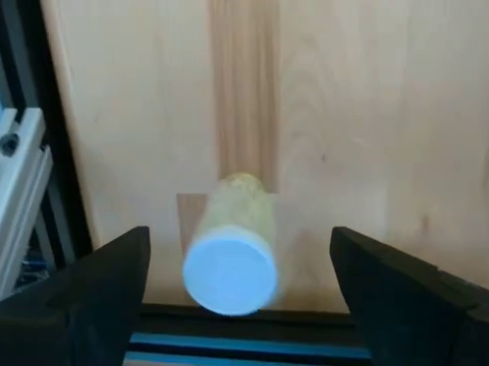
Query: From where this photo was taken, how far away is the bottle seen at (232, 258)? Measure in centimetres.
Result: 8.8
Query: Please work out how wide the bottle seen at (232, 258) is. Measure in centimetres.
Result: 2.4
